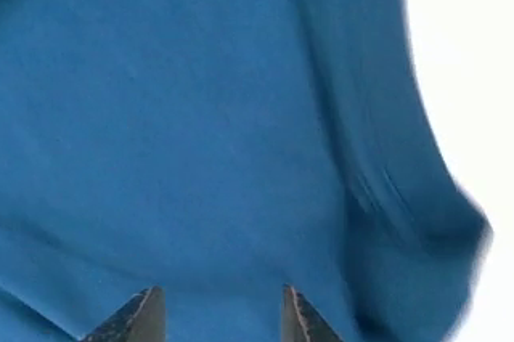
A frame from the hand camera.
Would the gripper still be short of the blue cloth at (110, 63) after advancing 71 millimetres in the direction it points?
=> yes
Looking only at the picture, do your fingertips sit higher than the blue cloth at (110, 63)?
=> no
